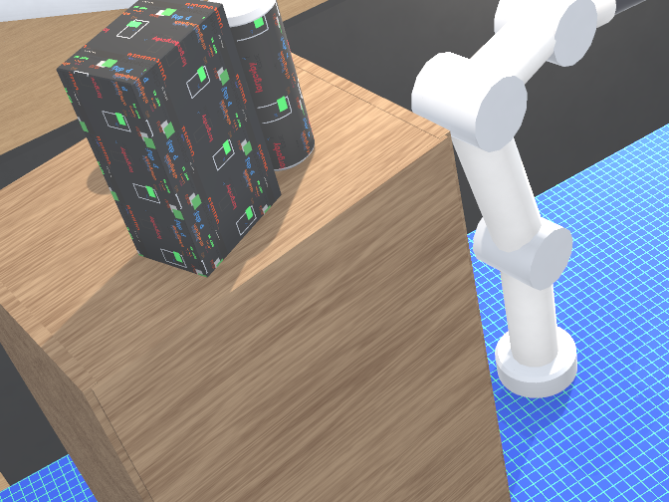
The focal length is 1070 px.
[INFO] spatial distance the can seen at (271, 79) to the box seen at (174, 130): 109 millimetres.
[INFO] the surface at (438, 252) distance from lens: 849 millimetres.
[INFO] camera range to the can seen at (271, 79): 751 millimetres.
[INFO] camera depth of the box seen at (174, 130): 670 millimetres.
[INFO] depth reading for the surface at (546, 314): 1151 millimetres.
[INFO] camera range to the surface at (317, 16): 1399 millimetres.
[INFO] the surface at (521, 383) depth (from camera): 1200 millimetres.
